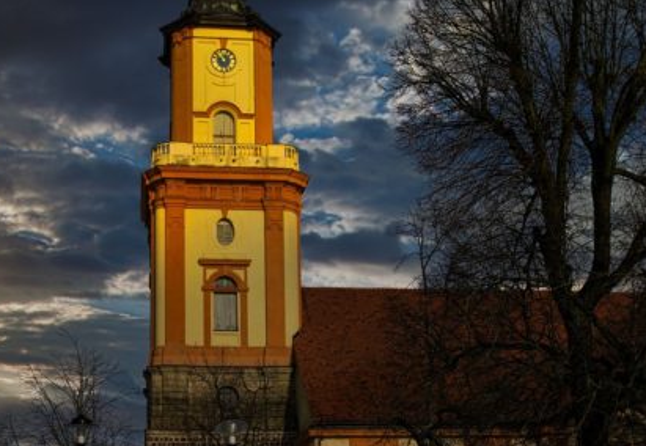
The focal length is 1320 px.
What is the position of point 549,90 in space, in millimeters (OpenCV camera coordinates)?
(4106, -2412, 24255)

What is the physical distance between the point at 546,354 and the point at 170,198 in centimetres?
2533

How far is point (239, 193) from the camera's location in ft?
153

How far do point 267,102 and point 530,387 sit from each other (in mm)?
24870

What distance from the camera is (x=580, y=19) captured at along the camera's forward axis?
24190 millimetres

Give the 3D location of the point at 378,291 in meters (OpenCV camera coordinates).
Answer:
(2.07, 2.59, 50.05)

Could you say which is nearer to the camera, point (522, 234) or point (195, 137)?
point (522, 234)

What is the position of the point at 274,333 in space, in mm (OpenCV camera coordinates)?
(-1725, 3915, 46540)

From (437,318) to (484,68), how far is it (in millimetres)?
9590

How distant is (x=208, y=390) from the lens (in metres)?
45.6

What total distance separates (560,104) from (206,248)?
2414 centimetres

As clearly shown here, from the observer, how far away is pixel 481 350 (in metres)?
23.6

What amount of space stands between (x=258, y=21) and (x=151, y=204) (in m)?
7.70

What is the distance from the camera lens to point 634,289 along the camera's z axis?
77.8 feet

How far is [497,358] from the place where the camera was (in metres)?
23.9

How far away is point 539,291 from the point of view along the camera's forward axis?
23969mm

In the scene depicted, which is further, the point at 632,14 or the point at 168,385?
the point at 168,385

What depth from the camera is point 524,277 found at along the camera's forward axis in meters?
22.9

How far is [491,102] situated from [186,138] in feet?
79.3

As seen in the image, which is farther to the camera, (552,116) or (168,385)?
(168,385)

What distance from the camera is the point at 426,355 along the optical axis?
82.6 feet
